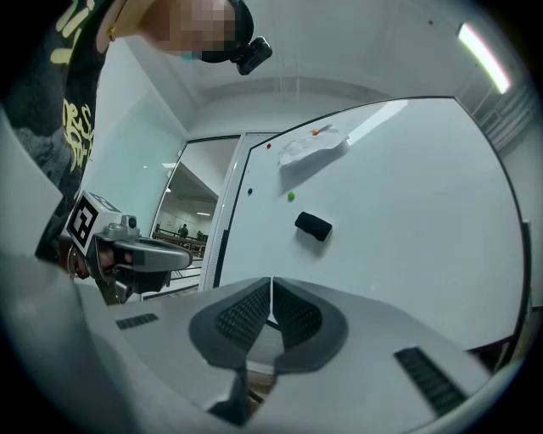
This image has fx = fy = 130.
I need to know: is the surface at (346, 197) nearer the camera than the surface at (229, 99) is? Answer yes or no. yes
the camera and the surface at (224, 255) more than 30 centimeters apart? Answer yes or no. yes
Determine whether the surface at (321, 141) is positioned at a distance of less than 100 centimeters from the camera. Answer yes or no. yes
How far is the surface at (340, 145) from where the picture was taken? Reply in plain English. I'd say 47.2 centimeters.
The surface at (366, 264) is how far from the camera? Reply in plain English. 26.9 centimeters or so.
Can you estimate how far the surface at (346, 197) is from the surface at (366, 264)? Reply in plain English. Best guess: 21.0 centimeters.
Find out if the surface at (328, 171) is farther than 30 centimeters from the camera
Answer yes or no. yes
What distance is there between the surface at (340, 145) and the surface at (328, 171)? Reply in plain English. Roughly 15.3 centimeters.
